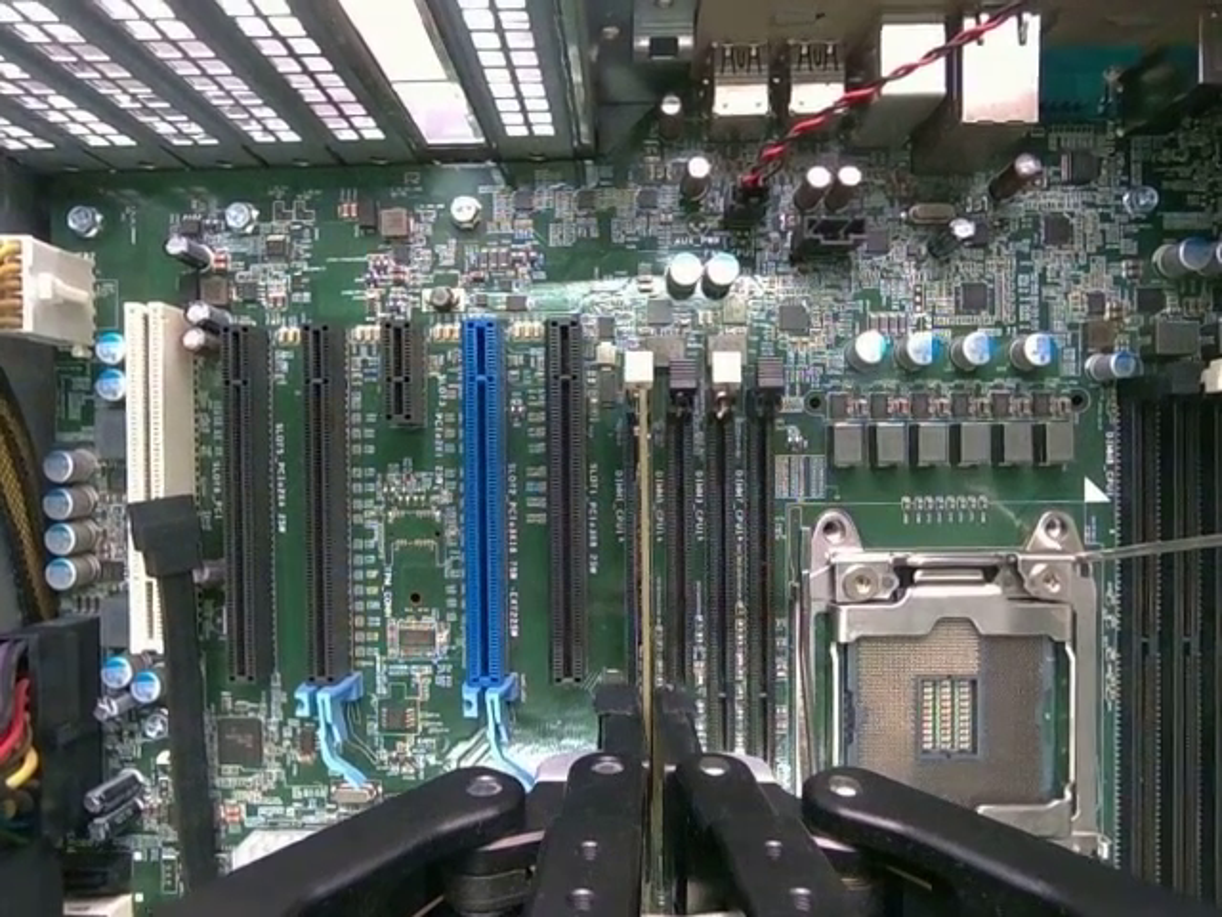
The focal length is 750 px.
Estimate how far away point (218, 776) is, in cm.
19.8
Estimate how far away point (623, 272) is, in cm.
19.4
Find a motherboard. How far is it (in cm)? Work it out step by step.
Pixel: (524, 438)
Edge pixels: (71, 536), (1118, 487)
Size in pixels = √((1118 − 71)² + (536 − 487)²) = 1048 px
True size ≈ 26.9 cm
Distance from the camera = focal length × true size / size in pixels = 750 × 26.9 / 1048 = 19.3 cm
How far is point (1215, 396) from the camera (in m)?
0.183
